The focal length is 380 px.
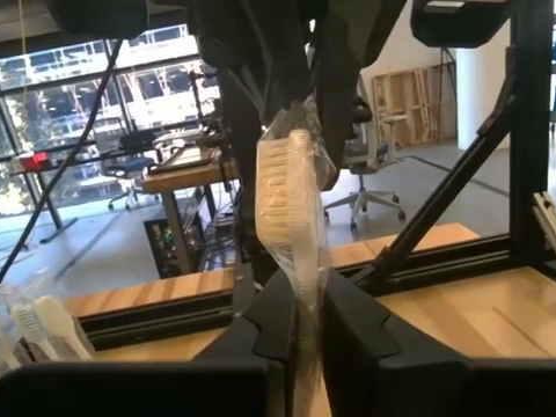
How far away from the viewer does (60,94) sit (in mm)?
3736

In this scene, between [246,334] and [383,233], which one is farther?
[383,233]

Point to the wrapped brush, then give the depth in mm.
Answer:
(287,209), 91 mm

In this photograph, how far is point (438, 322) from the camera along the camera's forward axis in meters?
0.450

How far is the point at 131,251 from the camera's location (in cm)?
306.6

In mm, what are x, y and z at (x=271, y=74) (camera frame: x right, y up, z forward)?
(-2, 39, 111)

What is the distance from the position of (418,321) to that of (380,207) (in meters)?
2.697

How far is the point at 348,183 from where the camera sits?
3.407 m

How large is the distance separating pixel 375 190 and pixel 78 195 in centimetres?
305.9

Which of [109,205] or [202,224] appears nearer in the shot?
[202,224]

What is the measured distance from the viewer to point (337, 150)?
10.9 centimetres

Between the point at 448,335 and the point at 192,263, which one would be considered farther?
the point at 192,263

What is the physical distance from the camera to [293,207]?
0.297 feet

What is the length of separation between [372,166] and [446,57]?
2.149 metres

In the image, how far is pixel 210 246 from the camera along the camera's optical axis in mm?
2372

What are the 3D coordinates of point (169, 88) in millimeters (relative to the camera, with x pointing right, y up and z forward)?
(-1055, 1167, 3633)

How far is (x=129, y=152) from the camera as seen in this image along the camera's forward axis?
3.578 meters

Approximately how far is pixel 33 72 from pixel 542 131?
4455 mm
